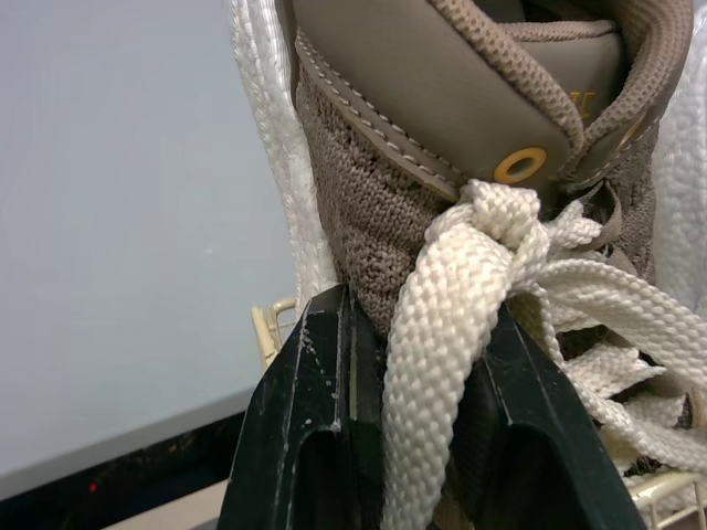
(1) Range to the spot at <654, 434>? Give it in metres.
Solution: ~0.091 m
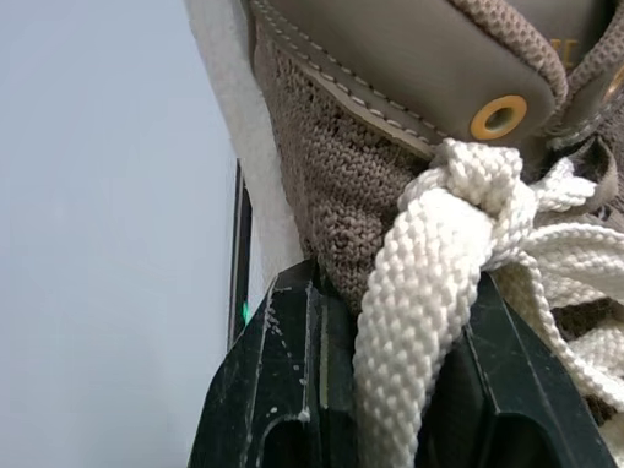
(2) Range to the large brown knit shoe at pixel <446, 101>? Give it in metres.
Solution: ~0.072 m
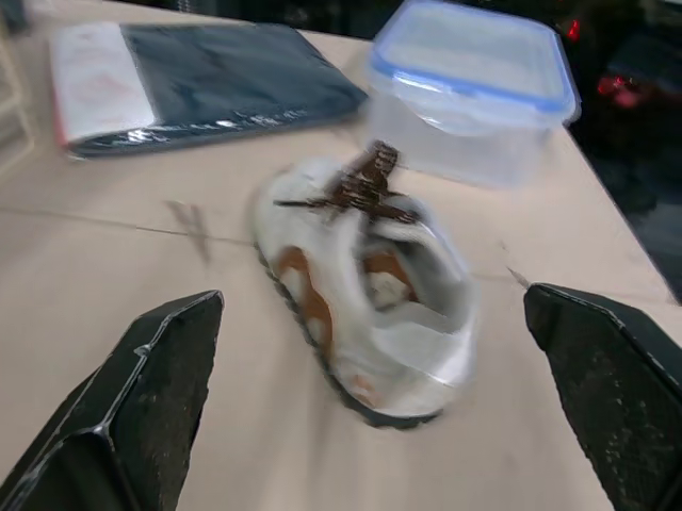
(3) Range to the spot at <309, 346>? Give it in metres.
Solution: ~0.191 m
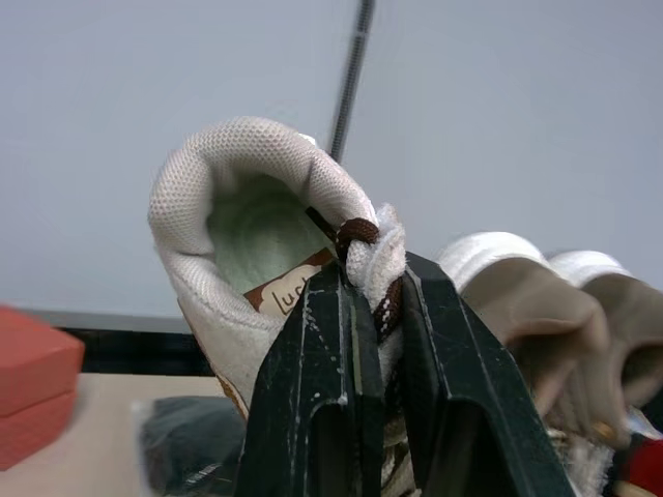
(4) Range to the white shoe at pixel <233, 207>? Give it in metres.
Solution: ~0.107 m
